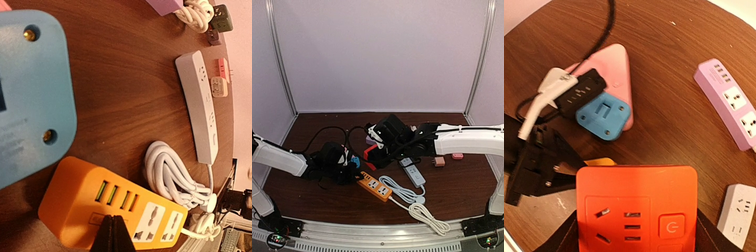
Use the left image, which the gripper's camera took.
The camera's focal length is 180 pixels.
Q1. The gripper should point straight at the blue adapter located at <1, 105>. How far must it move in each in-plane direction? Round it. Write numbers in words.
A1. left by three centimetres and up by seven centimetres

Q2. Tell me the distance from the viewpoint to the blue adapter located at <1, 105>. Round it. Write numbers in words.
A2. five centimetres

